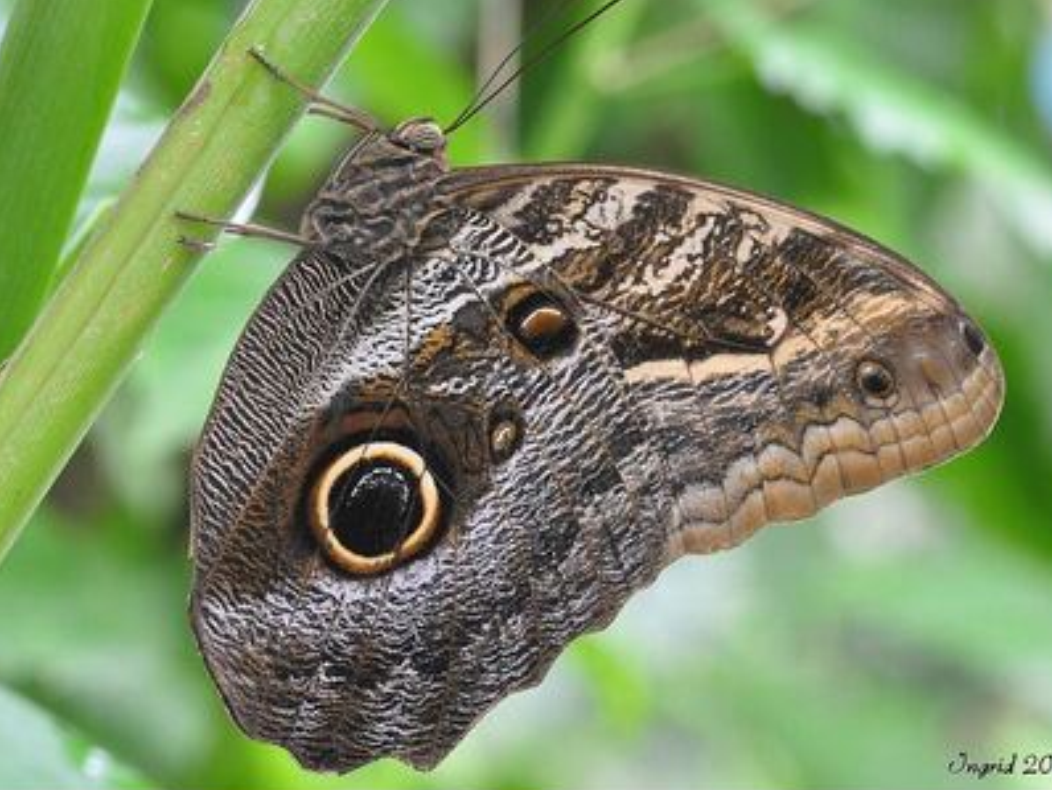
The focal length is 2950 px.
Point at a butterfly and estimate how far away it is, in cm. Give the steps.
Location: (532, 429)
Edges: (199, 572), (905, 262)
Apparent size = √((905 − 199)² + (572 − 262)²) = 771 px
True size ≈ 8.2 cm
Distance = focal length × true size / apparent size = 2950 × 8.2 / 771 = 31.4 cm
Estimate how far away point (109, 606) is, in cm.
47.1
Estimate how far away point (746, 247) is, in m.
0.317
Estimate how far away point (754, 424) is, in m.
0.313
